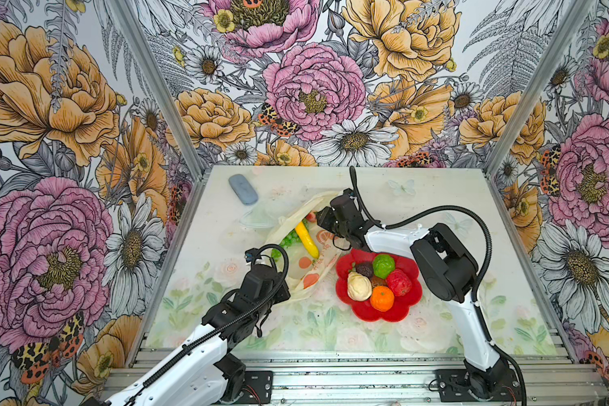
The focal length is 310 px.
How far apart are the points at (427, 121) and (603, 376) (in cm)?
86.5
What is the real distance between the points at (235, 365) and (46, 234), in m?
0.465
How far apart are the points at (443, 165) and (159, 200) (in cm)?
107.9
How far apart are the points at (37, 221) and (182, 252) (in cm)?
44.7
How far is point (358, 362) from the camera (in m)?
0.818
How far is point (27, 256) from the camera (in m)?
0.570
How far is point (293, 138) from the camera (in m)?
1.161
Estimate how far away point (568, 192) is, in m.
0.874
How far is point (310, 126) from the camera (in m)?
1.124
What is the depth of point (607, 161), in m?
0.749
